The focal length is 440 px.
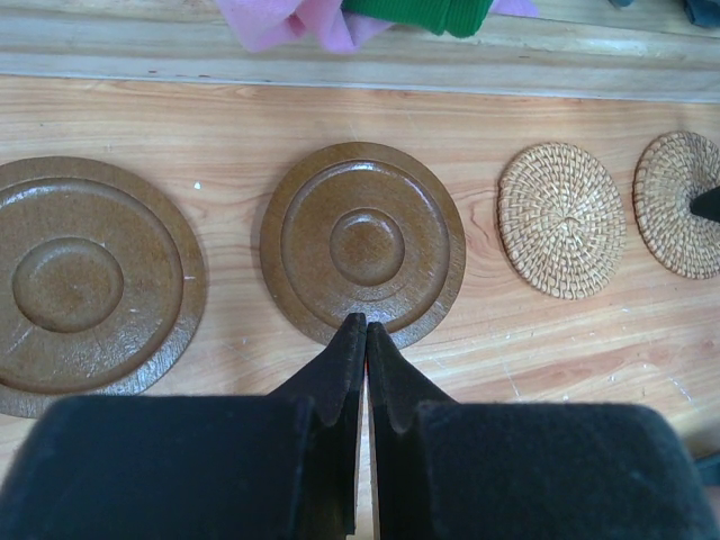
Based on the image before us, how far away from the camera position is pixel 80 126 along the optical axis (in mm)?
196

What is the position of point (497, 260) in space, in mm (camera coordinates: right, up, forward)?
(78, 8, 261)

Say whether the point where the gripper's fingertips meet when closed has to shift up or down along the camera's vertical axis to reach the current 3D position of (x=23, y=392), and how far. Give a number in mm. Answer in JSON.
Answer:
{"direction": "down", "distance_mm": 29}

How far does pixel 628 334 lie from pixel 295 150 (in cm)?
24.2

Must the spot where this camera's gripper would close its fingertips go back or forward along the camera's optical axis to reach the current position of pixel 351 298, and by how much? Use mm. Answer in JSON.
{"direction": "forward", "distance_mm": 73}

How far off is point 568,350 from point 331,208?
172 millimetres

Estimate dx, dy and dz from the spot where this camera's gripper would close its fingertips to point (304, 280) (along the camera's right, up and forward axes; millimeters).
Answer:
(-30, 15, 66)

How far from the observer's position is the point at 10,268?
6.99 inches

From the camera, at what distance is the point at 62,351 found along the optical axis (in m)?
0.181

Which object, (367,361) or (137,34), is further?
(137,34)

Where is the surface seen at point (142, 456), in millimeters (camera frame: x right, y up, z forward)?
(-16, -13, 31)

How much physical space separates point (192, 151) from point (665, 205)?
304 mm

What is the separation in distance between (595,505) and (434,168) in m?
0.237

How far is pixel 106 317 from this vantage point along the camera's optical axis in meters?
0.189

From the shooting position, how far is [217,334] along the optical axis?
0.209 metres

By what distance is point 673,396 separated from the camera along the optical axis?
29.7cm

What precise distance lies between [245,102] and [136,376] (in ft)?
0.459

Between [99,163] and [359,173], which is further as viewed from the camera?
[359,173]

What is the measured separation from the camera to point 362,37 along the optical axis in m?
0.164

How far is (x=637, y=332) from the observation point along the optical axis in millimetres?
291

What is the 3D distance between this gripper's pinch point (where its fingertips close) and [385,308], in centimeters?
7.8

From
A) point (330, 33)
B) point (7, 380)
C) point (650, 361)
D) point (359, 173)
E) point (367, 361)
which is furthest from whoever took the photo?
point (650, 361)

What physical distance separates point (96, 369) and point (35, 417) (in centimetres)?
2.8

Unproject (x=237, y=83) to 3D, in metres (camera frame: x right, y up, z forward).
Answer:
(-0.065, 0.096, 0.219)

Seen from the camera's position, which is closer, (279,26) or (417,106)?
(279,26)

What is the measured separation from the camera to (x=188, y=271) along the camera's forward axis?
0.197m

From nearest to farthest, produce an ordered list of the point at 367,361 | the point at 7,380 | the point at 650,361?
the point at 367,361
the point at 7,380
the point at 650,361
